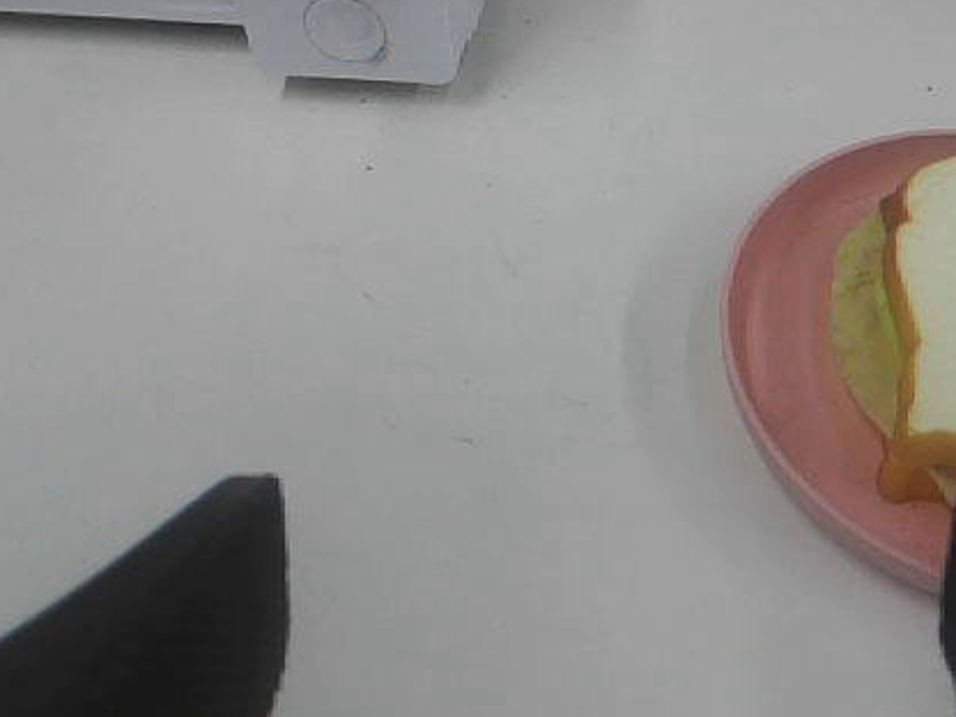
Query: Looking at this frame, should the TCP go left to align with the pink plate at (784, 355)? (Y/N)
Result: N
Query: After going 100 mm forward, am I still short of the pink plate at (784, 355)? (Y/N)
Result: Y
